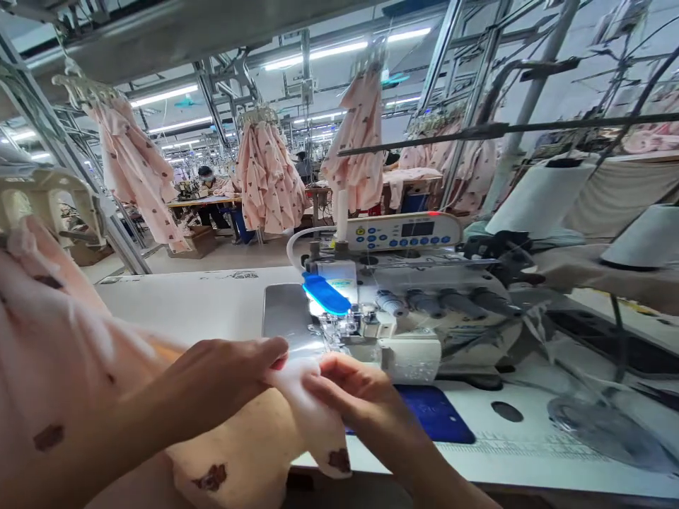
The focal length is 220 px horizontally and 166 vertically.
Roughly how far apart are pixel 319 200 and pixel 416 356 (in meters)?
2.257

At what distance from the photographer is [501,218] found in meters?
0.595

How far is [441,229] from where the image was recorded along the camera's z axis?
379 millimetres

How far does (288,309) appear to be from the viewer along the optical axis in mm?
373

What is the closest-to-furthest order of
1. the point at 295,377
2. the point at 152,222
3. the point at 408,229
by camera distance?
the point at 295,377 < the point at 408,229 < the point at 152,222

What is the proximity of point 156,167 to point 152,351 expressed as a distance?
1.345 metres

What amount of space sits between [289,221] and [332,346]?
188.4 cm

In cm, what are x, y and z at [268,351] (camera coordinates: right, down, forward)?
(-5.4, 10.4, 17.2)

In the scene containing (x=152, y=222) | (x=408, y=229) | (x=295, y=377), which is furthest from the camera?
(x=152, y=222)

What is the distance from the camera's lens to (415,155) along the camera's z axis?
2.764 meters

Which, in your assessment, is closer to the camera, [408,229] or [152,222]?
[408,229]

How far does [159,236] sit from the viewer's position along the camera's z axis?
3.716ft

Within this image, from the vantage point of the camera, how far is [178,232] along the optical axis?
120.9 centimetres

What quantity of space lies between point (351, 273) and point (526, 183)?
1.409 feet

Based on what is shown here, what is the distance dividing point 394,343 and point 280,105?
352.7 cm

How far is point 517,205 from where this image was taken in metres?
0.566

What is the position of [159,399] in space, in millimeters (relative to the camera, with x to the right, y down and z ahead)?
(-117, 135, 120)

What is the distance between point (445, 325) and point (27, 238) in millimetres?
538

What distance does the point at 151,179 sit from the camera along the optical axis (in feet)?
2.974

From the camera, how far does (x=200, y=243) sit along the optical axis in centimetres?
195.0

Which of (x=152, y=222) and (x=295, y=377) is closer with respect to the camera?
(x=295, y=377)

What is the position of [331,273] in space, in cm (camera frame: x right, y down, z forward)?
(-1.1, 3.1, 29.0)
